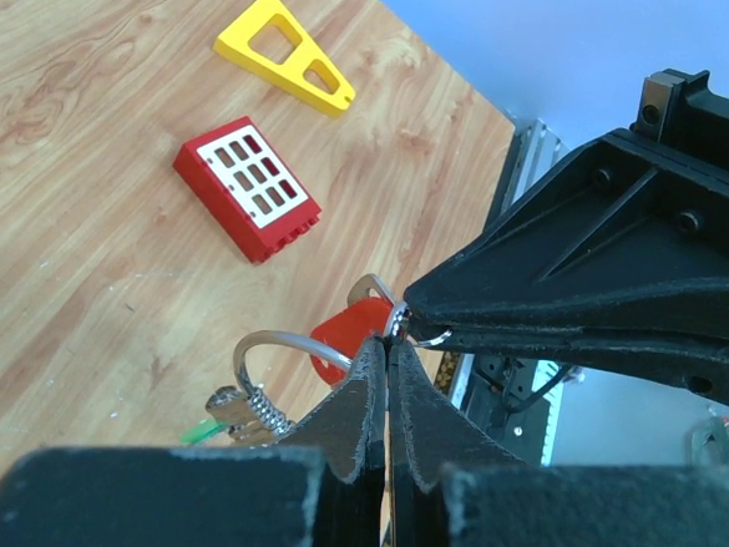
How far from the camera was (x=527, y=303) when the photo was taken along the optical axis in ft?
0.459

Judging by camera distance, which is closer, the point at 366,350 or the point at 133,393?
the point at 366,350

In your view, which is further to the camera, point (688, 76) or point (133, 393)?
point (133, 393)

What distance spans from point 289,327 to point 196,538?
0.394 meters

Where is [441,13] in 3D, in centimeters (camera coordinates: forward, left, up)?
(68.3, -9.9, 33.0)

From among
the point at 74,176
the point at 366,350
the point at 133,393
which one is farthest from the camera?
the point at 74,176

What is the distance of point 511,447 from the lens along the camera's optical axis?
49.0cm

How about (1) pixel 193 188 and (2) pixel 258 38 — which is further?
(2) pixel 258 38

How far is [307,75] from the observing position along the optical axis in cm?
52.7

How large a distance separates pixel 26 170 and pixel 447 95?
17.91 inches

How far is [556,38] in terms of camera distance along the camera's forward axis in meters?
0.653

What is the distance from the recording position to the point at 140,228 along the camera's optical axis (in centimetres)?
38.8

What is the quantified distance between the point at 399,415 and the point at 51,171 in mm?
363

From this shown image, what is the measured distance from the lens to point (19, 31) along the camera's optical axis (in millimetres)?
394

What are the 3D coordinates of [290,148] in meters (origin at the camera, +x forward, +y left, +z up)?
(0.488, 0.065, 0.111)

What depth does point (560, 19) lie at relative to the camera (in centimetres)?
63.7

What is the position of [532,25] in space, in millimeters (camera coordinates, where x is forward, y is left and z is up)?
(653, -207, 304)

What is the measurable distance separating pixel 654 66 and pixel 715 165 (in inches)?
23.25

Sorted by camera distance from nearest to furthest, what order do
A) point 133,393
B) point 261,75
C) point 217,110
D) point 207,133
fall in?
point 133,393
point 207,133
point 217,110
point 261,75

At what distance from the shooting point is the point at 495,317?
142 mm

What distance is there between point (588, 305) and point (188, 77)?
417 mm

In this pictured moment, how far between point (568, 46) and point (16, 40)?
1.888 feet

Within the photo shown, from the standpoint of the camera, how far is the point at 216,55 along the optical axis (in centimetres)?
48.2
